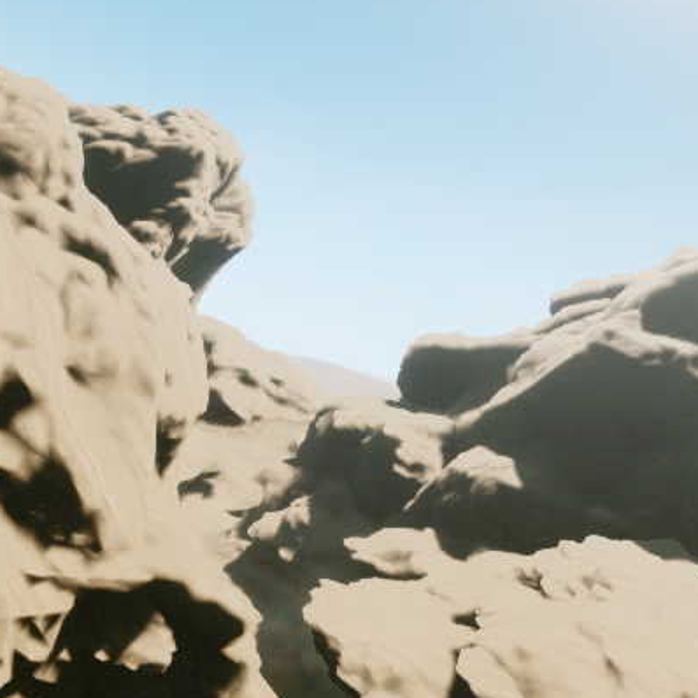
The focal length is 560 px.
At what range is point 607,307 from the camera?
82.3 m

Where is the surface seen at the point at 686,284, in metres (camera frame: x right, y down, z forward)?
(39.84, -8.30, 71.71)

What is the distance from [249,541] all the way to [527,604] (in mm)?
36912

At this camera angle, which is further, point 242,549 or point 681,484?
point 242,549

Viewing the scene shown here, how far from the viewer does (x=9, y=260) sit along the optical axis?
84.4 feet

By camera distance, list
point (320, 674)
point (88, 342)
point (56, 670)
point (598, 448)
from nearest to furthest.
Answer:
point (56, 670)
point (88, 342)
point (320, 674)
point (598, 448)

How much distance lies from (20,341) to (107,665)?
44.1ft

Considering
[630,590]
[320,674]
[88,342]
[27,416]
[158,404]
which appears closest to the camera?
[27,416]

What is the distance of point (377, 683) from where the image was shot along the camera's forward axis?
3353cm

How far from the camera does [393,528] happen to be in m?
59.9

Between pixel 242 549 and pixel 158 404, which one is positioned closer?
pixel 158 404

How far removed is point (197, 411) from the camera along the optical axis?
3548cm

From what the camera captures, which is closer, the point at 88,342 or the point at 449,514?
the point at 88,342

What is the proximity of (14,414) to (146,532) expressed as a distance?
7461 millimetres

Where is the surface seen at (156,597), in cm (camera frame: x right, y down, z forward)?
(-778, 968, 2319)

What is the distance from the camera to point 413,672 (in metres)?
34.3

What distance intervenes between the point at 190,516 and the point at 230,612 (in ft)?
180

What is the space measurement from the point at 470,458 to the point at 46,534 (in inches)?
1870

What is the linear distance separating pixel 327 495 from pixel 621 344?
37230mm

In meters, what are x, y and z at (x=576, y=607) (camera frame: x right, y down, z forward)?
(13.50, 15.37, 38.77)

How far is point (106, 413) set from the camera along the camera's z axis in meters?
25.9

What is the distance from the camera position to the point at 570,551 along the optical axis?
47.6 metres

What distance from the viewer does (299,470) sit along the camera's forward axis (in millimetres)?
74593
